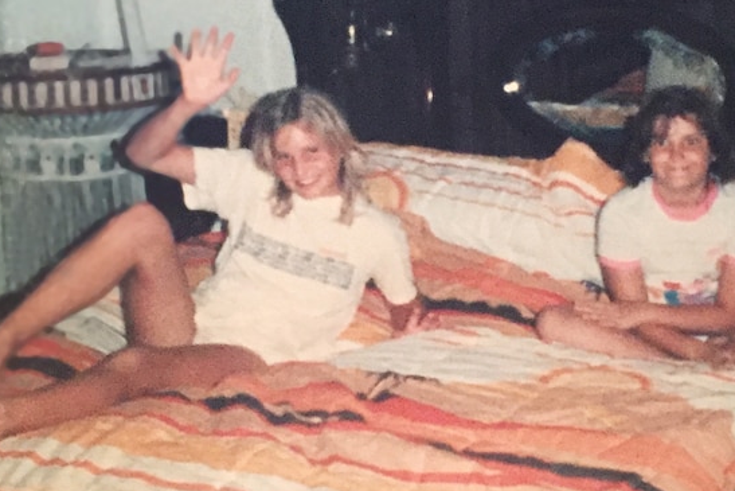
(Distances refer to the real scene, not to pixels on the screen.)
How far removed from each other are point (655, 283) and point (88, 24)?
2.23 m

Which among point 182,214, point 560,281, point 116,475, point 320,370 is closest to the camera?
point 116,475

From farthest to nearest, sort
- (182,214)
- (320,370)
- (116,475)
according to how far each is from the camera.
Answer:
(182,214) > (320,370) > (116,475)

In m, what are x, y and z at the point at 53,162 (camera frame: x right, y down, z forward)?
(-0.87, -0.23, 3.55)

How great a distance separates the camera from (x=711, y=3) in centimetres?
275

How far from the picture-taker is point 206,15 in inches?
150

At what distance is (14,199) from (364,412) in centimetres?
192

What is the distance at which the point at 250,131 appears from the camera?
2.54 meters

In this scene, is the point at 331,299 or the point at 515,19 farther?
the point at 515,19

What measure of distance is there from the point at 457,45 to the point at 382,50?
0.21 metres

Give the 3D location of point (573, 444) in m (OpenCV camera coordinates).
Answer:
(0.30, 0.29, 1.85)

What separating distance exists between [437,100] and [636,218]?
2.81 feet

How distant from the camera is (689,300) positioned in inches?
95.8

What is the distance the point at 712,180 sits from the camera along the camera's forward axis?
243cm

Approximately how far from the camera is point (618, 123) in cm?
296

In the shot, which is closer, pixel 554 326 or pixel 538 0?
pixel 554 326

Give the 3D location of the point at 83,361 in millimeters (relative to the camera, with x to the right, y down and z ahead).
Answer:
(-504, 206, 2284)

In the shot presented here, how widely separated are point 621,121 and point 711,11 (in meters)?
0.34

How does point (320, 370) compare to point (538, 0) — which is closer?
point (320, 370)

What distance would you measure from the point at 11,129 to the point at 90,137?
0.21 metres

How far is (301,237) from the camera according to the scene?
237 cm

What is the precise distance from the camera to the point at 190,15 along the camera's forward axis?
12.6 feet

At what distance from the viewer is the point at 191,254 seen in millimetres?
2844
